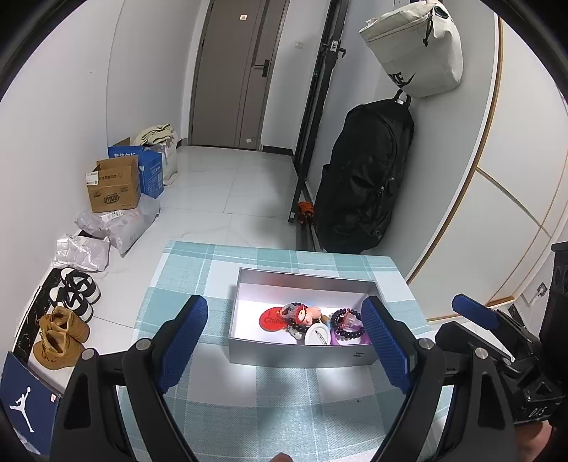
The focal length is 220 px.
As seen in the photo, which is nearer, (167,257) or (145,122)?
(167,257)

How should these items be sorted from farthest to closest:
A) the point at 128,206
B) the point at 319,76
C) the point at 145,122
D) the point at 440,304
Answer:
the point at 319,76 → the point at 145,122 → the point at 128,206 → the point at 440,304

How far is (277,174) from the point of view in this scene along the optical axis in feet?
6.121

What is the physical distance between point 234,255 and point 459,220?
0.489 m

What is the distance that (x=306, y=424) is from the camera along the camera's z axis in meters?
0.170

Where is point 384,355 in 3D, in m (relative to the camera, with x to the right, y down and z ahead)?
(0.043, 0.048, 0.077)

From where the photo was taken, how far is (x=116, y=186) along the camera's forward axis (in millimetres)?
780

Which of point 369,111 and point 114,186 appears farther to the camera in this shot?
point 114,186

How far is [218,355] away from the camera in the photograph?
22.0 centimetres

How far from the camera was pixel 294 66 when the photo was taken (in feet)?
5.739

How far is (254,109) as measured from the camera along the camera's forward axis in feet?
6.725

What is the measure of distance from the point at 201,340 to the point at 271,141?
242.8 centimetres

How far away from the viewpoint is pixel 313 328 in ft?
0.800

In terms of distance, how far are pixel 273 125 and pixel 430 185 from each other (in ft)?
7.112

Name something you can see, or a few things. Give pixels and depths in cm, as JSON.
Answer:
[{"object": "red disc", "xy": [271, 319], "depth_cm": 26.3}, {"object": "black backpack", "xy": [362, 184], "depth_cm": 48.7}, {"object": "bench", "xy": [269, 398], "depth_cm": 19.1}]

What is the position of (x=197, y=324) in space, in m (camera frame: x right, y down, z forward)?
(-0.041, 0.040, 0.095)

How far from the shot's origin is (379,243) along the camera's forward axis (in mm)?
615

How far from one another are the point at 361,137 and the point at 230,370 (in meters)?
0.531
